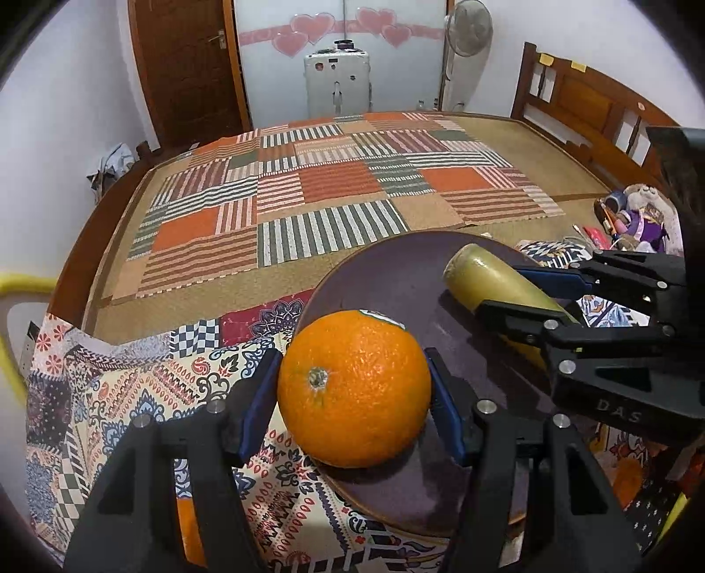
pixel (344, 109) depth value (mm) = 1348
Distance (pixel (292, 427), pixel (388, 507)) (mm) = 62
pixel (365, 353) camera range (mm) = 88
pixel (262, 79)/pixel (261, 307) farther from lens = pixel (262, 79)
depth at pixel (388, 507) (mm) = 91
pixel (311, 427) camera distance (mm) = 82
